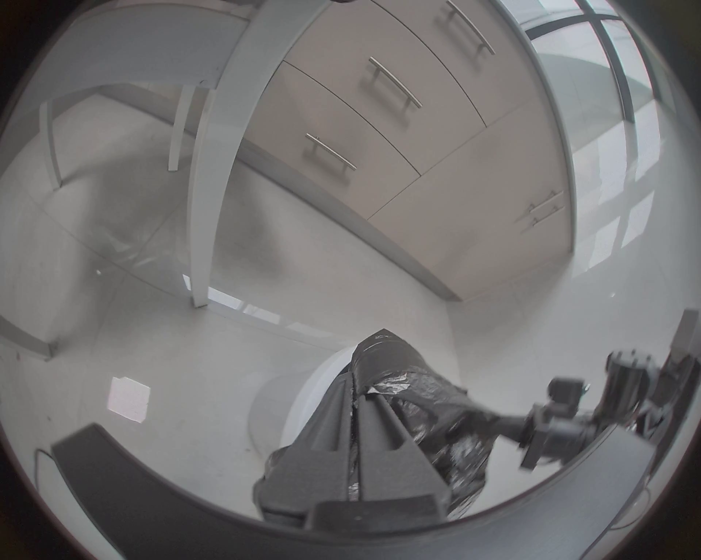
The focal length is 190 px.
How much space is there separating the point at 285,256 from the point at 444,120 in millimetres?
525

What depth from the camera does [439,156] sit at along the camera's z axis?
0.41 metres

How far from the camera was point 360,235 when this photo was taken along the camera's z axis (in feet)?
2.45

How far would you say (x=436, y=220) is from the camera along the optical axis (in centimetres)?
58.5

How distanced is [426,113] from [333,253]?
46.8 cm

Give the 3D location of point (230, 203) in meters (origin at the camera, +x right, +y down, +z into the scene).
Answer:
(-0.313, -0.203, 0.419)

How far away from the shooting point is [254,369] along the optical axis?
314mm

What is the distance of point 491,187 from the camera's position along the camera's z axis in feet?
1.49

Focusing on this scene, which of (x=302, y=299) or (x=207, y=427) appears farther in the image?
(x=302, y=299)

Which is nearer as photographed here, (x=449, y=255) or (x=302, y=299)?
(x=302, y=299)

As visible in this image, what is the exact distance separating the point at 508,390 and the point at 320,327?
35.47 inches

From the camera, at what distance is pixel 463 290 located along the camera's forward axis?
0.91 m

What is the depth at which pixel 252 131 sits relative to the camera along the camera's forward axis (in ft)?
1.24

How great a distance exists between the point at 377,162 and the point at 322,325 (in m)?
0.45

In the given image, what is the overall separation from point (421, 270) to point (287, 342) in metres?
0.72

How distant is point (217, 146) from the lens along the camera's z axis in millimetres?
90

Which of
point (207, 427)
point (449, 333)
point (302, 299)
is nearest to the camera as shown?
point (207, 427)

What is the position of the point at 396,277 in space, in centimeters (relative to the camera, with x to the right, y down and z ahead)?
(20.3, -1.6, 81.5)

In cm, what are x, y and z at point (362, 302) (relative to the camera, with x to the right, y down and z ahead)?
(3.9, 6.8, 59.8)

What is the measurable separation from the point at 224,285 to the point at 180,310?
10.1cm

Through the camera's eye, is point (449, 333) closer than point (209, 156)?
No

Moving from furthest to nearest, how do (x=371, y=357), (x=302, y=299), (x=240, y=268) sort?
1. (x=302, y=299)
2. (x=240, y=268)
3. (x=371, y=357)

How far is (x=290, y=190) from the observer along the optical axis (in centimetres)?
59.2
